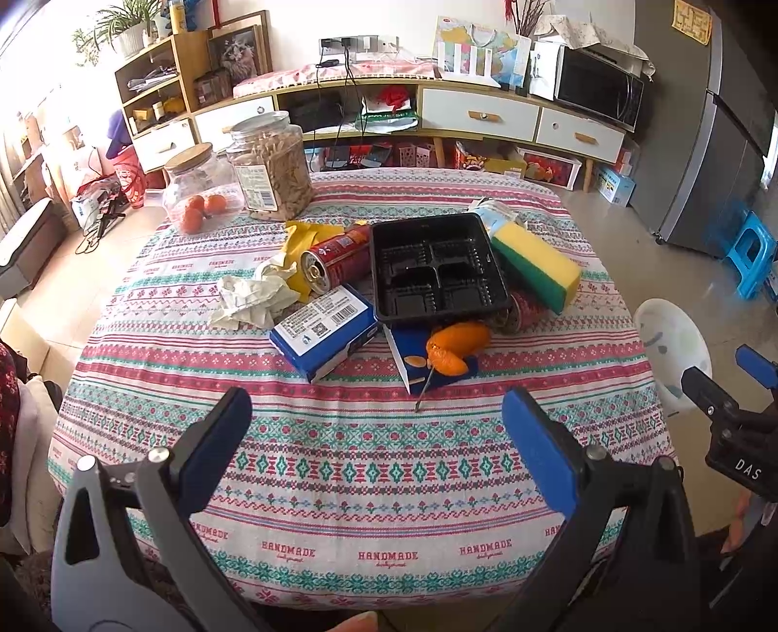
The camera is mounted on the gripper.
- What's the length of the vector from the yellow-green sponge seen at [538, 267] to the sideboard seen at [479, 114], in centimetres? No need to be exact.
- 99 centimetres
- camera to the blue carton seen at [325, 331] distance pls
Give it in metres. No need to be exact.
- 0.25 metres
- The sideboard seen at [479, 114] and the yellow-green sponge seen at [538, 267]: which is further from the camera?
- the sideboard
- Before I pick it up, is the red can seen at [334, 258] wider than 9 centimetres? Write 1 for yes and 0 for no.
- 0
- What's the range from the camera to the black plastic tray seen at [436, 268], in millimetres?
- 260 millimetres
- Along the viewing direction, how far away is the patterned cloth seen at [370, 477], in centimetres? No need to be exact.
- 20 centimetres
